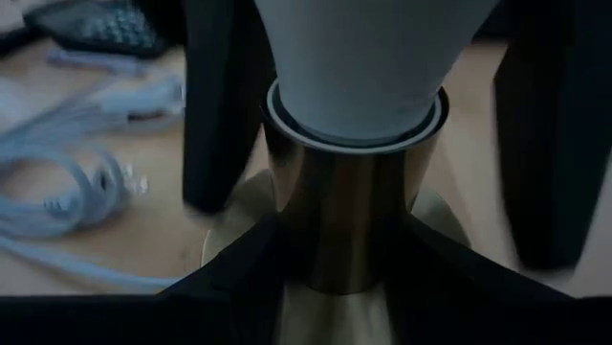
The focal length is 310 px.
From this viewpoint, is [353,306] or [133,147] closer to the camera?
[353,306]

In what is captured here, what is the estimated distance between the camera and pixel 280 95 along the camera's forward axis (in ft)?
0.222

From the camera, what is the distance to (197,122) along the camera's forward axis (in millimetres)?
67

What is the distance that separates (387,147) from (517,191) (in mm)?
27

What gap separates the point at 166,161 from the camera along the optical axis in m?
0.202

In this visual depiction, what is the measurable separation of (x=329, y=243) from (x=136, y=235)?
4.70 inches

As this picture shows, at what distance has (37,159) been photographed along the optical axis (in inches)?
7.89

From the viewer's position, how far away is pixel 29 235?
15.4 centimetres

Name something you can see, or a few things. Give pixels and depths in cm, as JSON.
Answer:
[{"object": "silvery socket", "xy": [349, 220], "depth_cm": 7.3}]

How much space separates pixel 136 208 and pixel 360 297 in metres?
0.133

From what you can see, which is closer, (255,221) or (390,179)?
(390,179)

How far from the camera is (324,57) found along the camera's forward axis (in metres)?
0.052

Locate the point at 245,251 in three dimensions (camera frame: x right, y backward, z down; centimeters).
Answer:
(-1.6, -7.7, 1.9)

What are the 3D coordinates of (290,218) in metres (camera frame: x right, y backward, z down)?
(-0.005, -0.084, 0.012)

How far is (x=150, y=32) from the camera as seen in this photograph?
1.157 ft

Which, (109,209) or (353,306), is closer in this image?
(353,306)

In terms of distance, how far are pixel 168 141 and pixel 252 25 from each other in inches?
6.77

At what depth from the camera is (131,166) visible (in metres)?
0.197
